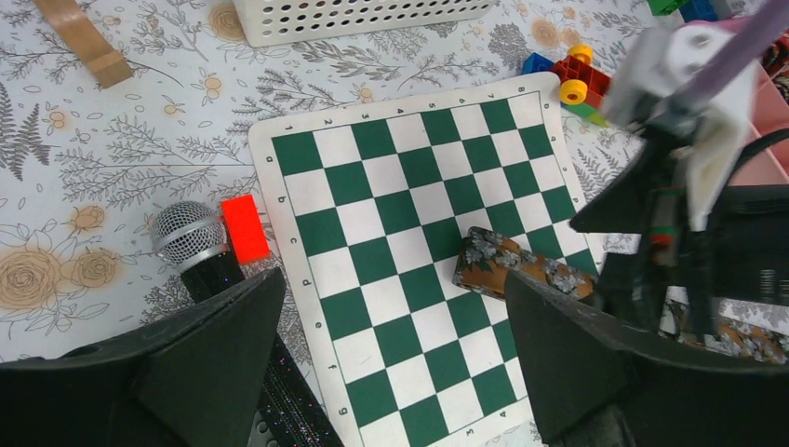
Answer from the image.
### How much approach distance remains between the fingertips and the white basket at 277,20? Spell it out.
twenty-seven centimetres

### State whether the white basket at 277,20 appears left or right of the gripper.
left

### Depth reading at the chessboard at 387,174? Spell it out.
thirty-eight centimetres

